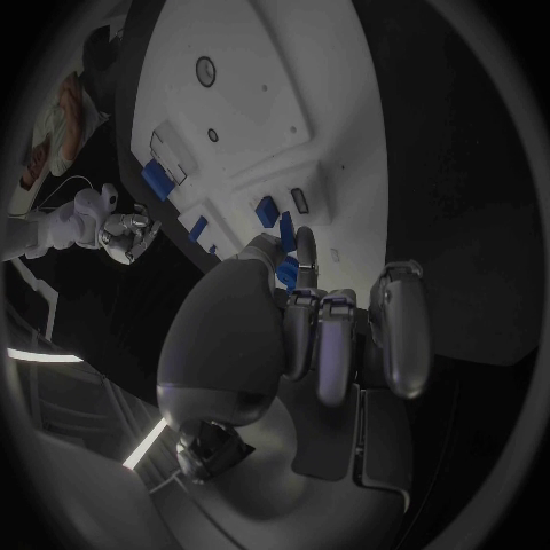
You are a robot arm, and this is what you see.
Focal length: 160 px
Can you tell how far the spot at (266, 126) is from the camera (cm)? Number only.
9.7
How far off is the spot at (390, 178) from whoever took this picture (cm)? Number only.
8.9
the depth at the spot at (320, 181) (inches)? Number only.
4.5
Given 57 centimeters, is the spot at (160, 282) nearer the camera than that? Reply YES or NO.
NO
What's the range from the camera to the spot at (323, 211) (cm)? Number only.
13.3
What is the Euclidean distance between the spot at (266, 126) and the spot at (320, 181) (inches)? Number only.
2.2
